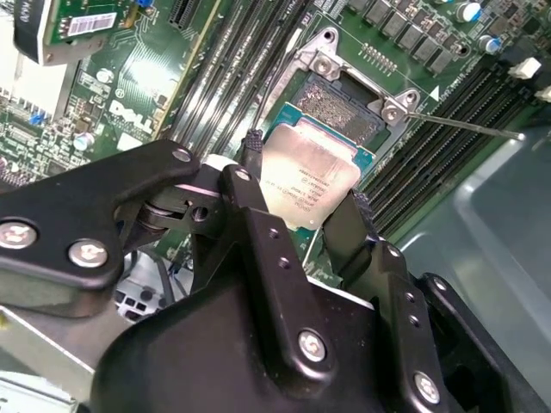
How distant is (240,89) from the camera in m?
0.186

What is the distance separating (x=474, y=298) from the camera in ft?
0.549

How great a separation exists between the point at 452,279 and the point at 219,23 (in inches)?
7.14

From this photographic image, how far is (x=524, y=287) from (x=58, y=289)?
174 millimetres

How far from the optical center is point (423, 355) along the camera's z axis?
0.075 m

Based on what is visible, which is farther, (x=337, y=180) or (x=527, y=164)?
(x=527, y=164)

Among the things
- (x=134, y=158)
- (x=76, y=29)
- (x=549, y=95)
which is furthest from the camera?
(x=549, y=95)

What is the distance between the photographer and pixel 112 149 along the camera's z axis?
8.39 inches

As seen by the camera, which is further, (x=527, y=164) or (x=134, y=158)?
(x=527, y=164)

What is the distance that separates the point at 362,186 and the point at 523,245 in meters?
0.089

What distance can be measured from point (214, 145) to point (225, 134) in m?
0.010

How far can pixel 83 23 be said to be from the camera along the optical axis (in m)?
0.127

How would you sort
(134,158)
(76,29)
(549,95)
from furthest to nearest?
(549,95) > (76,29) > (134,158)

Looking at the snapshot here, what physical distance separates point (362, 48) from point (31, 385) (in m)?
0.285

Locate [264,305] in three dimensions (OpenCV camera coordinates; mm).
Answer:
(-2, 20, 68)

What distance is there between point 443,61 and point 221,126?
122mm

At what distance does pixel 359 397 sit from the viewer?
6.5 centimetres

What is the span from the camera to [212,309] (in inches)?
2.64

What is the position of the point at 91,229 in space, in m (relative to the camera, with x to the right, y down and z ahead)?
(-0.035, 0.005, 0.066)

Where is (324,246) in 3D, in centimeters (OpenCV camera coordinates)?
(3.6, 3.0, 24.3)

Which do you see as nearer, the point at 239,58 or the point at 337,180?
the point at 337,180

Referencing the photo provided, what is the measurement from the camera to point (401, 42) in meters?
0.169

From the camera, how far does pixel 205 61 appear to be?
0.588ft
